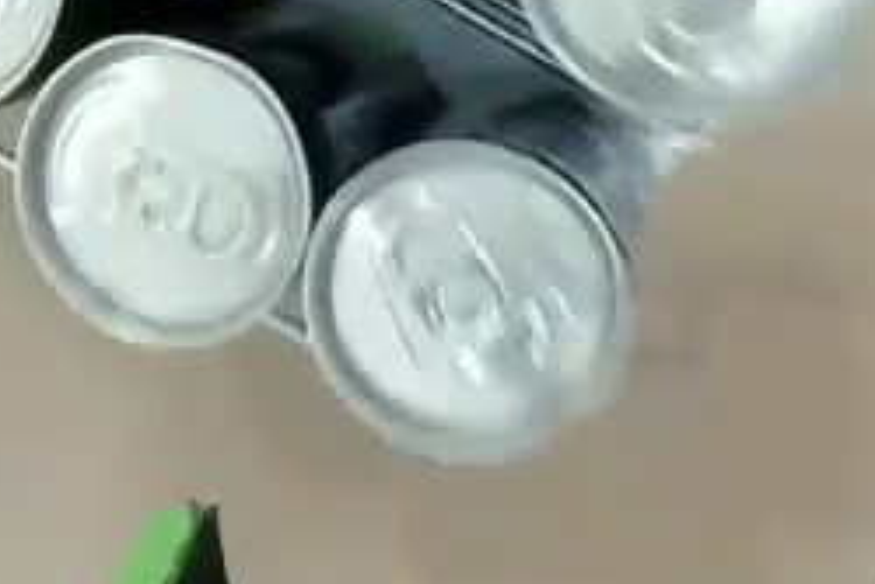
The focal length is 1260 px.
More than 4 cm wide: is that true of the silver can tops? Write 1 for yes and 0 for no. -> 1
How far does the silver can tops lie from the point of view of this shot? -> around 19.9 cm
